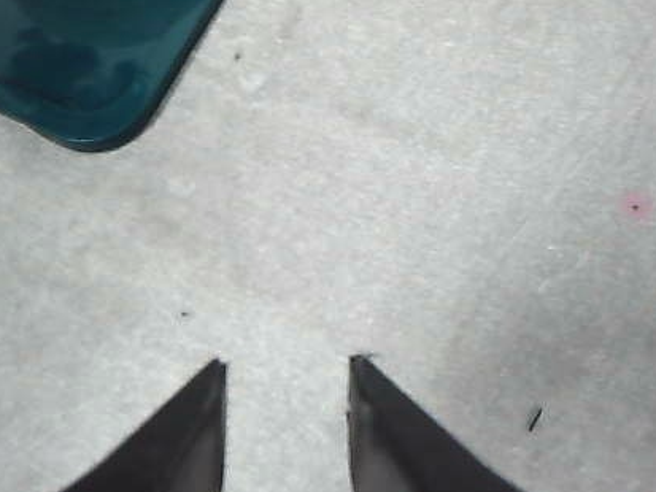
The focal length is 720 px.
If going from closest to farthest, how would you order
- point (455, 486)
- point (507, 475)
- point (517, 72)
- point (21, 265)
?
point (455, 486) < point (507, 475) < point (21, 265) < point (517, 72)

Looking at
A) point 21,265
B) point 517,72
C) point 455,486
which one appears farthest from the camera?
point 517,72

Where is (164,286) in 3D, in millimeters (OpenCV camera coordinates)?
(-59, 15, 255)

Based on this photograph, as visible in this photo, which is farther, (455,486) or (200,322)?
(200,322)

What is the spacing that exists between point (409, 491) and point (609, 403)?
0.178 m

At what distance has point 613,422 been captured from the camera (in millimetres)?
240

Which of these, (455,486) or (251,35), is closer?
(455,486)

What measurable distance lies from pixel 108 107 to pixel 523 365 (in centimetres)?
17.7

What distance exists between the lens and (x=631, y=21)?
284mm

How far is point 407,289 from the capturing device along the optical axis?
25.4cm

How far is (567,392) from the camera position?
0.243 meters

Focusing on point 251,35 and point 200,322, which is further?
point 251,35

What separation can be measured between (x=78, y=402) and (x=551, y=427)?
156mm

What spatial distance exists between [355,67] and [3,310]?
160 mm

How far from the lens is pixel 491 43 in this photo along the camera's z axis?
0.282 m

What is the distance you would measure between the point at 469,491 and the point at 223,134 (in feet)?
0.688

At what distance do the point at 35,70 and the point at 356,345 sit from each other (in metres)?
0.166

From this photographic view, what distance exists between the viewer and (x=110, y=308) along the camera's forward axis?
9.97 inches

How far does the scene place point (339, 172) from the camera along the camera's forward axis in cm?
26.7

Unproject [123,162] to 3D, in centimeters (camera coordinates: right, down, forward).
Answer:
(-7.9, -3.2, 27.0)

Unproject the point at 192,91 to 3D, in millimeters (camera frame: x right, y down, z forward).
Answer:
(-53, -61, 279)

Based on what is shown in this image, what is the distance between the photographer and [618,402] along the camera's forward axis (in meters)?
0.241

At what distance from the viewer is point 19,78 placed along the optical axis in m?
0.277
